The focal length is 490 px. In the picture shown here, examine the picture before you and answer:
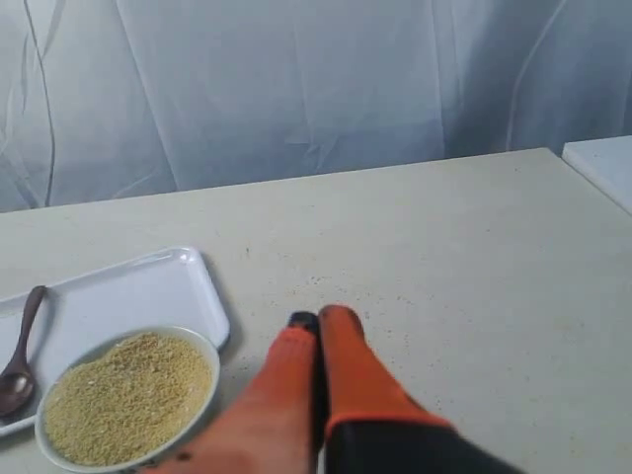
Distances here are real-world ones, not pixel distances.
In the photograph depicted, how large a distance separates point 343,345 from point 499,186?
602mm

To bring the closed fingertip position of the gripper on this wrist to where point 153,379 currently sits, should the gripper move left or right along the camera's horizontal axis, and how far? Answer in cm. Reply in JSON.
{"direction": "left", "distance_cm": 12.5}

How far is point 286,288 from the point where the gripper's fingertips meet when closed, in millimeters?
393

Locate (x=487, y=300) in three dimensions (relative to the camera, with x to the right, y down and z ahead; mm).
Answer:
(165, 80, 467)

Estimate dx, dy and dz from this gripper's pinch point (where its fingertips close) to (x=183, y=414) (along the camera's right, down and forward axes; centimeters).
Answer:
(-9.3, 10.4, 22.2)

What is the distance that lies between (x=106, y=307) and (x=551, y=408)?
422 mm

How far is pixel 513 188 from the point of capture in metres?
0.64

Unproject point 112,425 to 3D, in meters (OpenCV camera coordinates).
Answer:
(-0.137, 0.141, 0.332)

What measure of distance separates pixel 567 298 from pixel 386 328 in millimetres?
172

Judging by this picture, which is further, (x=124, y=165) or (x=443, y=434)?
(x=124, y=165)

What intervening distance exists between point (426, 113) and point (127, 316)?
1.728ft

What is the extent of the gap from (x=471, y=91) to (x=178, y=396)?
616 mm

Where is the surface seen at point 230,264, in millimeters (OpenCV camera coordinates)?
(-96, 54, 557)

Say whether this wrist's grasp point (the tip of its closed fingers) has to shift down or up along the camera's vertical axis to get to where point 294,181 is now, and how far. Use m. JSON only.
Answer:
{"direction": "up", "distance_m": 0.086}

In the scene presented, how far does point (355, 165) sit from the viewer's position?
814 mm

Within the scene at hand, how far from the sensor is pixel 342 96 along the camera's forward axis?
29.26 inches

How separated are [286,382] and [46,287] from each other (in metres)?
0.54

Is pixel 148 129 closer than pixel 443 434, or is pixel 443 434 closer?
pixel 443 434

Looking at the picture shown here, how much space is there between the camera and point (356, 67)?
72.0 centimetres

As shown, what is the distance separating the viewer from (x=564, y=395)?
37.2cm

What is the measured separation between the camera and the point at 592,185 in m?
0.62

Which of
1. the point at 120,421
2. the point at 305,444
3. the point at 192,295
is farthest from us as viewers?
the point at 192,295

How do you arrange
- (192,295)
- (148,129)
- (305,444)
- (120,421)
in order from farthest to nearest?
(148,129) > (192,295) > (120,421) > (305,444)

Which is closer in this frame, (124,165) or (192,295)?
(192,295)

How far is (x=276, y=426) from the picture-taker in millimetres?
71

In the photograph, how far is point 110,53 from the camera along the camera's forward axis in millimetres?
687

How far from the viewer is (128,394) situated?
359 millimetres
